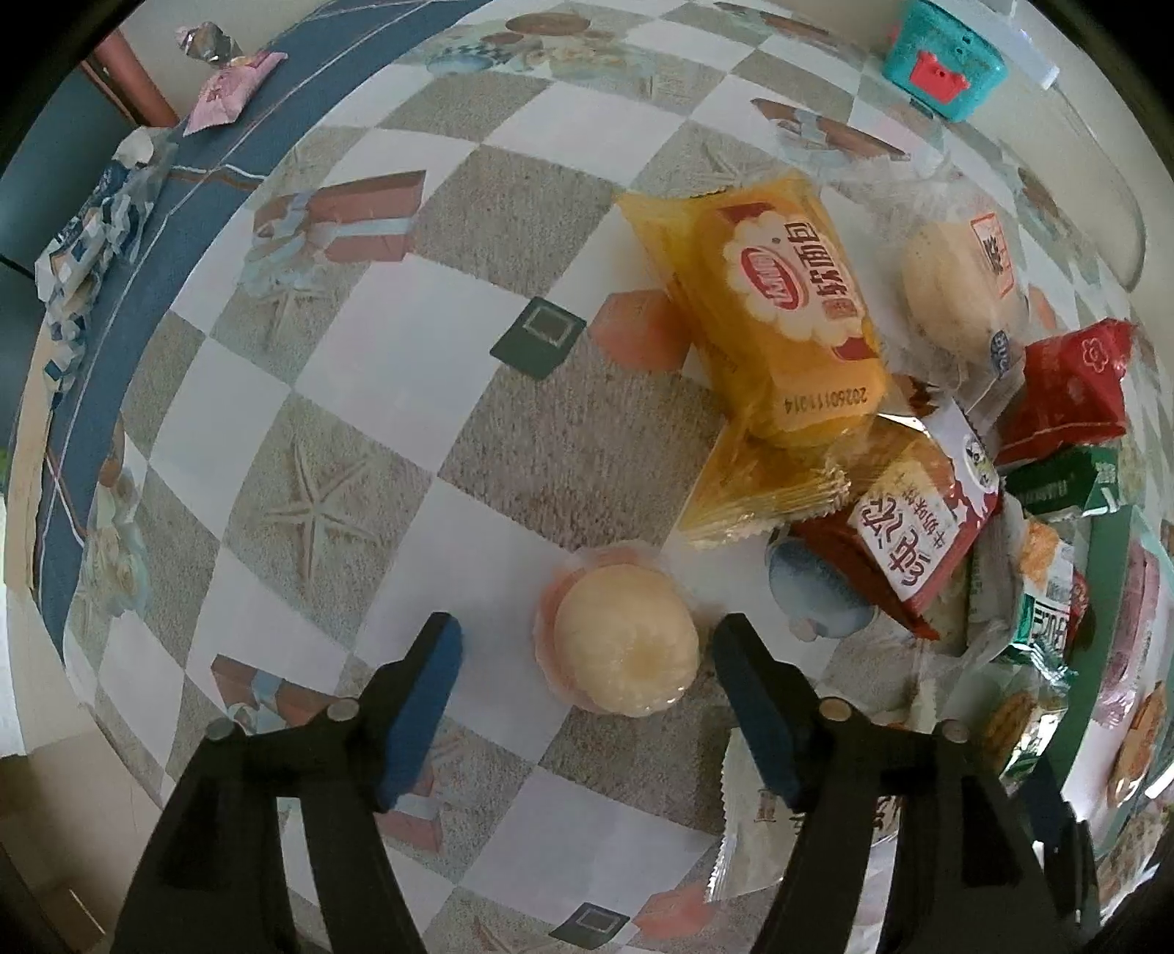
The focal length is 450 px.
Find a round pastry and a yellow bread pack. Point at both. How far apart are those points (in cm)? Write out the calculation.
Round pastry: at (625, 634), depth: about 10.7 cm
Yellow bread pack: at (752, 263), depth: about 9.1 cm
Offset across the image: about 9.4 cm
Depth offset = 10.7 - 9.1 = 1.6 cm
Total distance = sqrt(offset across the image^2 + depth offset^2) = sqrt(9.4^2 + 1.6^2) = 9.5 cm
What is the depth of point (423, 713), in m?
0.09
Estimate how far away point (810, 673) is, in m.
0.12
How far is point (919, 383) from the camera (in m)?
0.12
